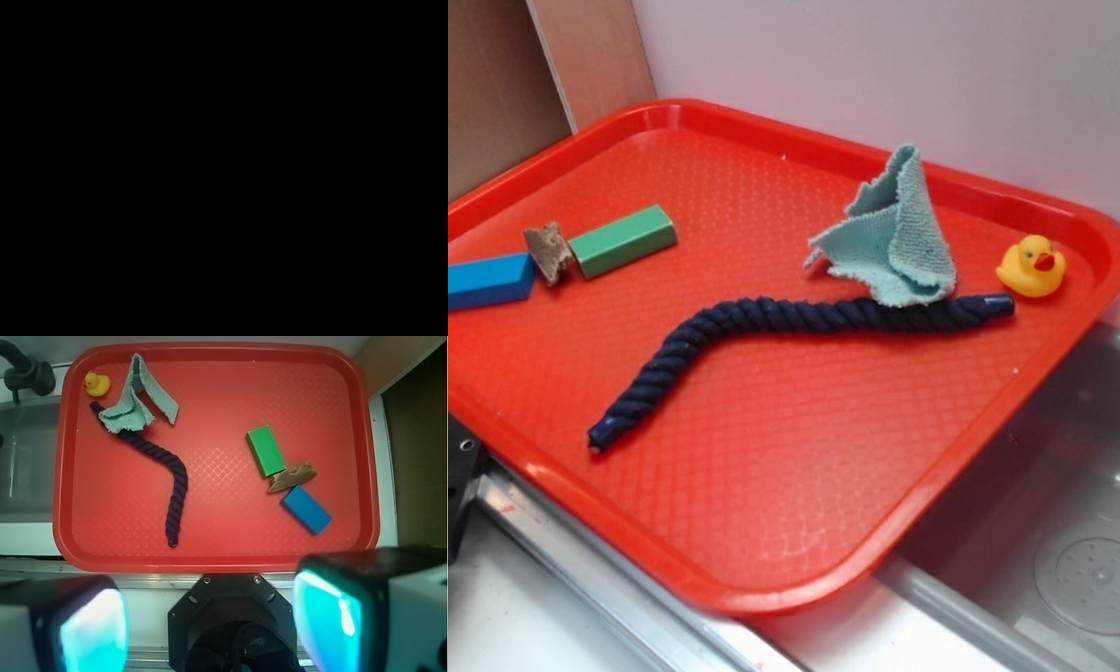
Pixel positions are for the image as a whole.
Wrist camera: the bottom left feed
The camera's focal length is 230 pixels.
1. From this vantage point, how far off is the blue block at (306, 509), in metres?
Its depth is about 0.283 m.
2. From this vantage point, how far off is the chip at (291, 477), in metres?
Its depth is about 0.284 m.
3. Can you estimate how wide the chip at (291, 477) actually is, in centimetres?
I'd estimate 2.4 cm.
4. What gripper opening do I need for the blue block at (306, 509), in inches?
That'd be about 1.2 in.
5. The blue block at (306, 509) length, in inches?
Maybe 2.5 in.
